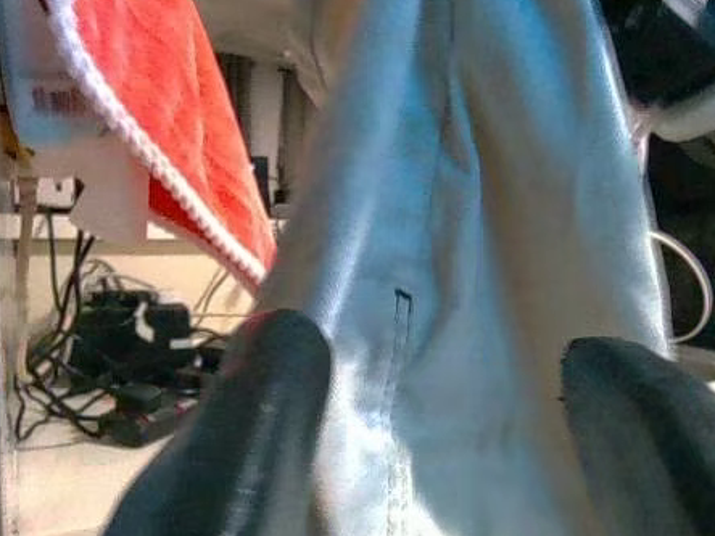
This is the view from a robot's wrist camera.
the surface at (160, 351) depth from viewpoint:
839 millimetres.
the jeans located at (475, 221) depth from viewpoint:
166 millimetres.
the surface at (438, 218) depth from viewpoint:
163 millimetres.
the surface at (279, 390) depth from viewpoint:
78 millimetres.
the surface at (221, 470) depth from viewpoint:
65 millimetres.
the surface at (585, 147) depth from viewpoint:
156 millimetres.
